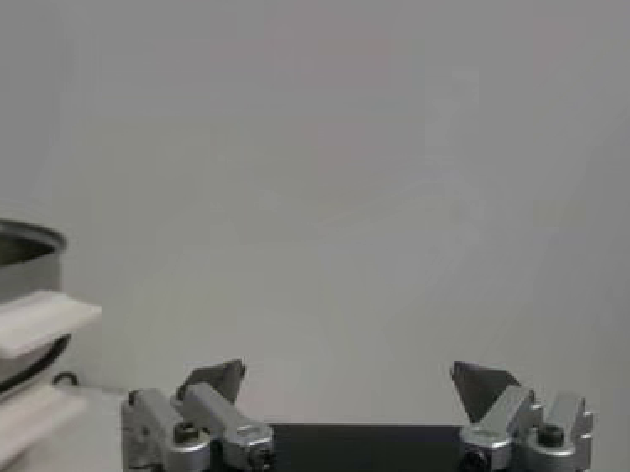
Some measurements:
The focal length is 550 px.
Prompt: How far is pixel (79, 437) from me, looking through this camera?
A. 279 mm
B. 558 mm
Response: B. 558 mm

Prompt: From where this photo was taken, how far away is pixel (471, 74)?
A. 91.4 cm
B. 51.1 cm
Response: B. 51.1 cm

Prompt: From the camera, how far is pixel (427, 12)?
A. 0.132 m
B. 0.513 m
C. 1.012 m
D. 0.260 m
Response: B. 0.513 m

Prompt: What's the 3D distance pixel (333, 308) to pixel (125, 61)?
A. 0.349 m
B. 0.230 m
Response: A. 0.349 m

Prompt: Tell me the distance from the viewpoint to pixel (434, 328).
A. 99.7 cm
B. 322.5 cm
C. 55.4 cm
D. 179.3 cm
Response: C. 55.4 cm

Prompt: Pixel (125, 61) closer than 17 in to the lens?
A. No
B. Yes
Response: A. No

